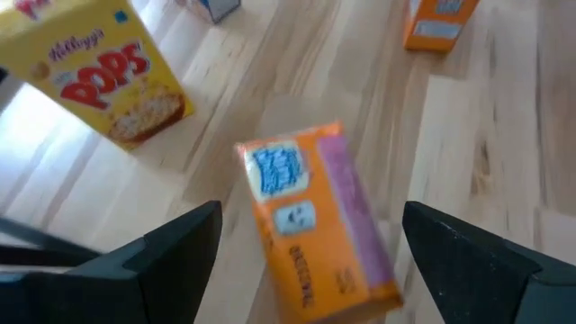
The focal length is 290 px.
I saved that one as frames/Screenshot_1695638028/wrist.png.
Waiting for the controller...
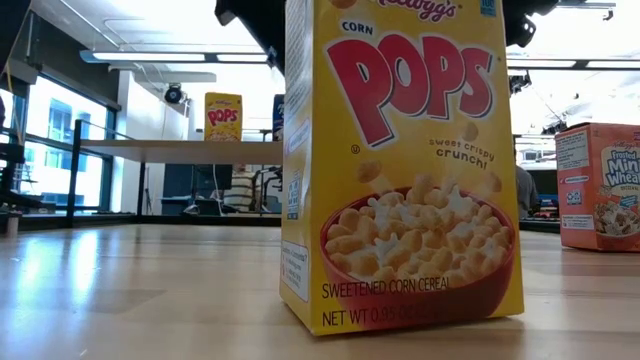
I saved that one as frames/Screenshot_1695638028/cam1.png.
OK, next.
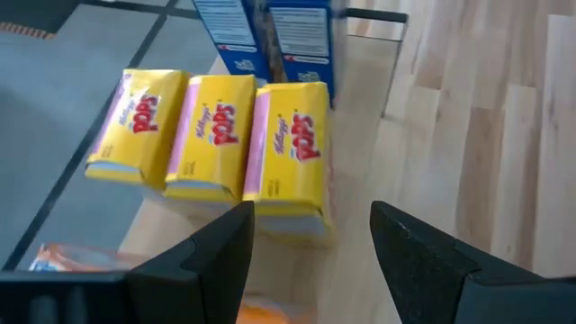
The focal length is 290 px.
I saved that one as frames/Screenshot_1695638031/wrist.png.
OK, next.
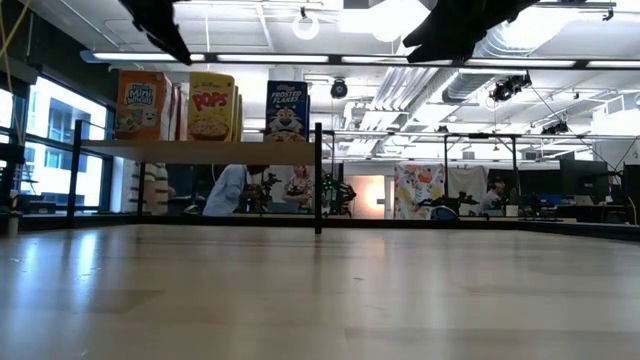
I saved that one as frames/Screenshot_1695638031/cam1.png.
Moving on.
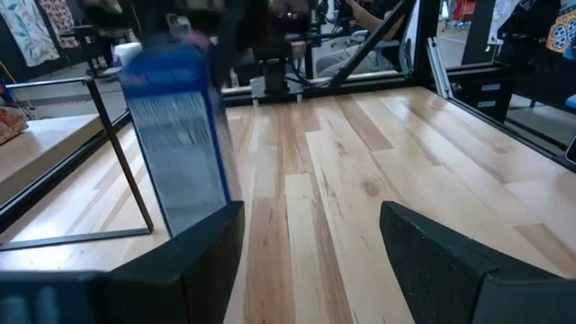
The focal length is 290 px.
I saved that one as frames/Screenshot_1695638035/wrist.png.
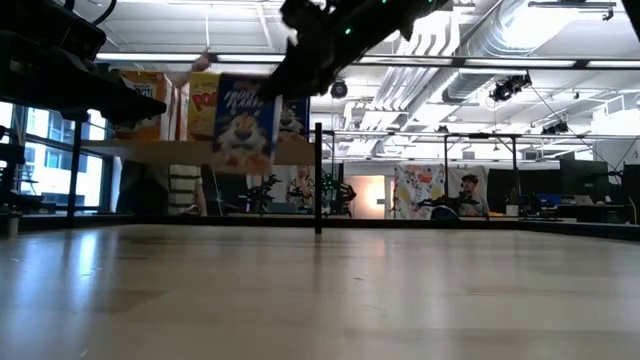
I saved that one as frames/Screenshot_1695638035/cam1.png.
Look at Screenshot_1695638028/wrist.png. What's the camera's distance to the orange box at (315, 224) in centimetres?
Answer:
about 9.5 cm
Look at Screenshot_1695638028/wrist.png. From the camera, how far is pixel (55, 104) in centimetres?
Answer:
about 28.2 cm
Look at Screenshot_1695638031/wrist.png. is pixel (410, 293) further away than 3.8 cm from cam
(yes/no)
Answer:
yes
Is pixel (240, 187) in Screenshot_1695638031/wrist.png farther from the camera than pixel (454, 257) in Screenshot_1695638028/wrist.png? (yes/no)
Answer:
yes
